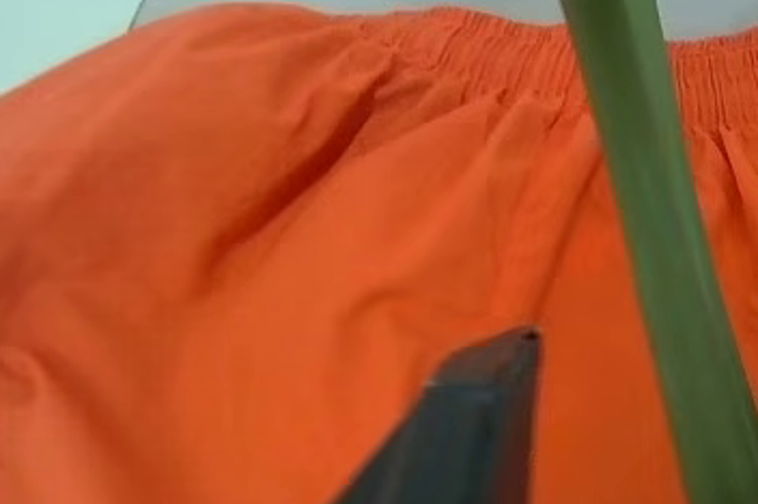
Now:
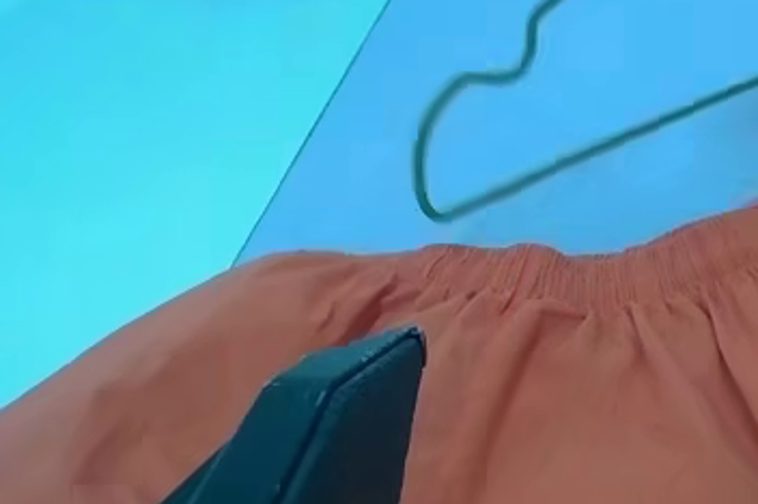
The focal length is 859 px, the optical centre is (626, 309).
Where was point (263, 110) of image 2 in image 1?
out of view
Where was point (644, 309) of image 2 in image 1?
[738, 138]
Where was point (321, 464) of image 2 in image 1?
on the gripper
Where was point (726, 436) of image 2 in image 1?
out of view
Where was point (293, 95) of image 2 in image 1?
out of view
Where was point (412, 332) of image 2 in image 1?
on the gripper
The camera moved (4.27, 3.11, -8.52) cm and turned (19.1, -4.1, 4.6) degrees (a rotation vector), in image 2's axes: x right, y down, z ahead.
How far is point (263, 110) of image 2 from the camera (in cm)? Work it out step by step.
Same point in image 1: out of view, so can't triangulate
Depth by eye ≈ 61.1 cm
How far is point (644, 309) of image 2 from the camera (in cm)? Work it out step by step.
Same point in image 1: (738, 138)
Lens distortion: small
Without the rotation = (738, 138) rotated by (-19.1, 4.1, -4.6) degrees = (797, 416)
Shift in x = 797 - 644 = 153 px
Pixels from centre = 797 - 626 = 171 px
Depth = (focal length × move right - pixels from centre × move ahead) / shift = (859 × 4.27 - 171 × (-8.52)) / 153 = (3667.93 - (-1456.92)) / 153 = 5124.85 / 153 = 33.5 cm
